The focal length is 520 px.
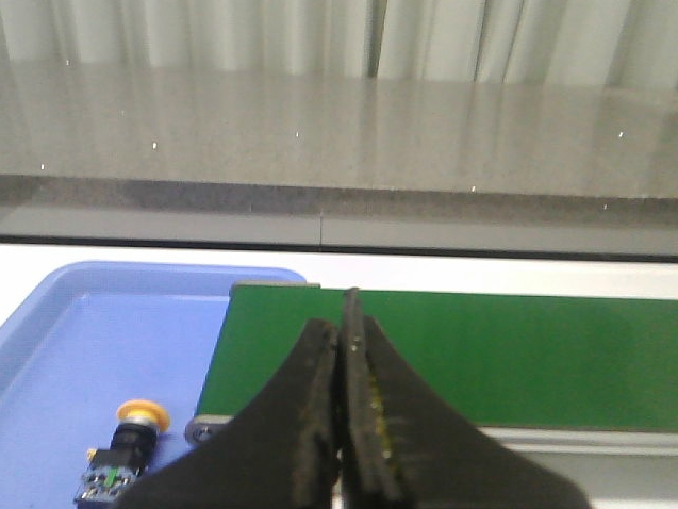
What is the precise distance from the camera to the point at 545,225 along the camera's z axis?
24.68 inches

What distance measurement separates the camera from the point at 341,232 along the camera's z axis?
641mm

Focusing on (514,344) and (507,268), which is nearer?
(514,344)

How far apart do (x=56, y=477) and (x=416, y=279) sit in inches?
15.45

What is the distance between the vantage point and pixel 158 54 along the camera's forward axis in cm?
112.5

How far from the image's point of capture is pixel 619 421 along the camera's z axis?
34.8 centimetres

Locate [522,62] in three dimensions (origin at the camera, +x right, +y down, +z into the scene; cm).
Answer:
(39.5, -41.5, 111.6)

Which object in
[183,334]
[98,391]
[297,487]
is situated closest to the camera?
[297,487]

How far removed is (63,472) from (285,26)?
3.084 feet

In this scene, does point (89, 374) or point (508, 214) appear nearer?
point (89, 374)

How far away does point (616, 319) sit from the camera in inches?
17.31

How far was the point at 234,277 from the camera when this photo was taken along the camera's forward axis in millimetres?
545

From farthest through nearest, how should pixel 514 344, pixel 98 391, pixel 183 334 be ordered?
pixel 183 334, pixel 98 391, pixel 514 344

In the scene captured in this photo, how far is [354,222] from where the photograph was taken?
63.2 centimetres

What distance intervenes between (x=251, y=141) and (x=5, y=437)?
0.461 meters

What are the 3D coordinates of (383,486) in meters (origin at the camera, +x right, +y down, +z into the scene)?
(0.005, 0.028, 0.065)

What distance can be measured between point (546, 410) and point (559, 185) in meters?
0.350

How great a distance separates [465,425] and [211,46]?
1176mm

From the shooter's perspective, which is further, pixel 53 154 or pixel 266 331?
pixel 53 154

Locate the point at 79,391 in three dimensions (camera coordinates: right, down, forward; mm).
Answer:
(-215, 113, 441)

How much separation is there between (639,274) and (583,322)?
256mm

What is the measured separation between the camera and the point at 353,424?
0.082 meters

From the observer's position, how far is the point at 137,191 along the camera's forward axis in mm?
604
